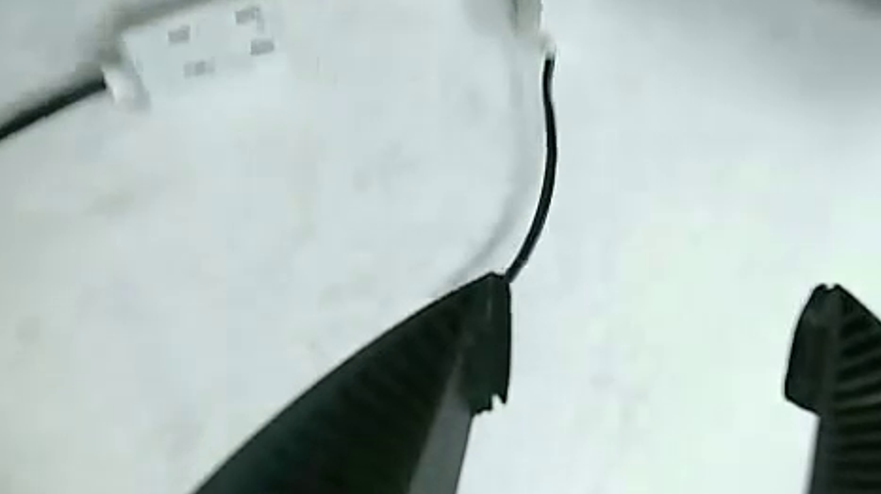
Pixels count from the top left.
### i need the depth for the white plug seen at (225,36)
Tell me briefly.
30.2 cm, roughly.

